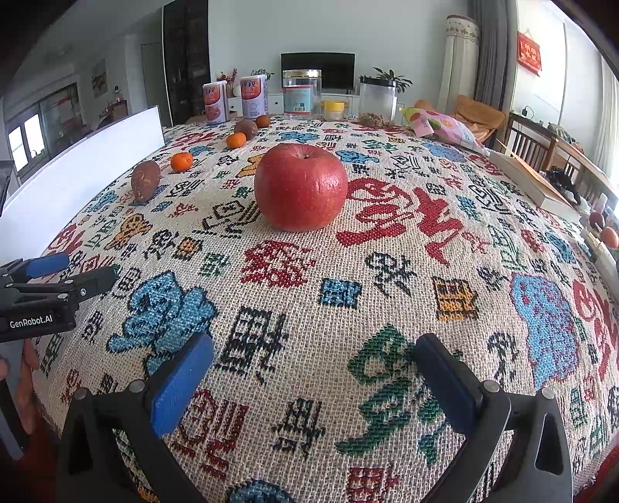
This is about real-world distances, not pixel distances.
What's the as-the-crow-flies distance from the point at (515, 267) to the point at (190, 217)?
28.4 centimetres
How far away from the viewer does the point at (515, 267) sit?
14.7 centimetres
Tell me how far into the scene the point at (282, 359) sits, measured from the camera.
10.5 centimetres
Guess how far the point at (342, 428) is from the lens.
8.1 centimetres
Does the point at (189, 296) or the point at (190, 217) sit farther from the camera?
The point at (190, 217)
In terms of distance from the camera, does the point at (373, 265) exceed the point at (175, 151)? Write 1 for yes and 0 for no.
0
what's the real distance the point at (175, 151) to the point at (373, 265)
41.6 centimetres
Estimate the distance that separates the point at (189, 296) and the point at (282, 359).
6.9 centimetres
